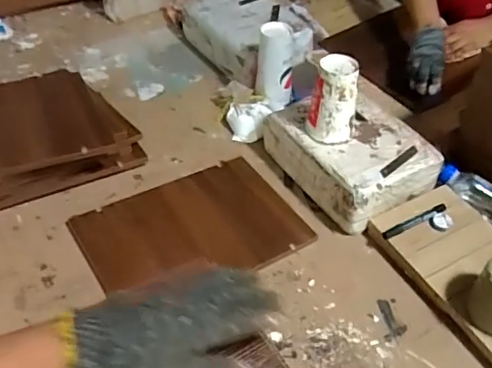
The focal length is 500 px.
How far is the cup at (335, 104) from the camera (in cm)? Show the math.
Edges: (341, 53), (326, 144)
Real size ~ 14.7 cm
Size in the image = sqrt((341 - 326)**2 + (144 - 53)**2) = 92 px
Depth = focal length * real size / size in the image = 500 * 14.7 / 92 = 79.9 cm
